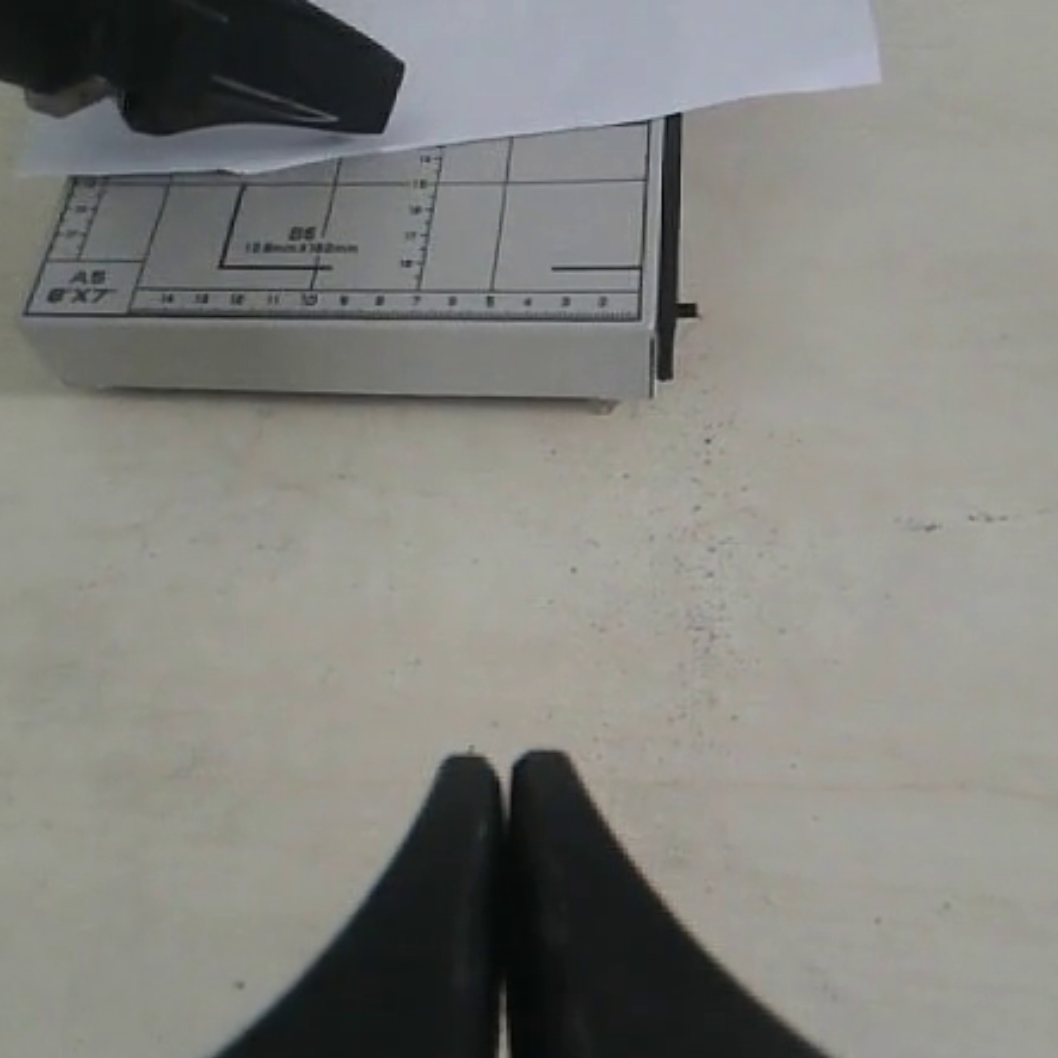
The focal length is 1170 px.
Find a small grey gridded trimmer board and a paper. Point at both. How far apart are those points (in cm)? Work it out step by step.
Small grey gridded trimmer board: pixel (505, 268), depth ≈ 31.9 cm
Paper: pixel (495, 65), depth ≈ 35.9 cm
Difference across the image ≈ 7.0 cm
Depth difference = 35.9 - 31.9 = 4.0 cm
Straight-line distance = sqrt(difference across the image^2 + depth difference^2) = sqrt(7.0^2 + 4.0^2) = 8.1 cm
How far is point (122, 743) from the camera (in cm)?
30.3
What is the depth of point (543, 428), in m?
0.337
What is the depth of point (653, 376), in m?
0.321
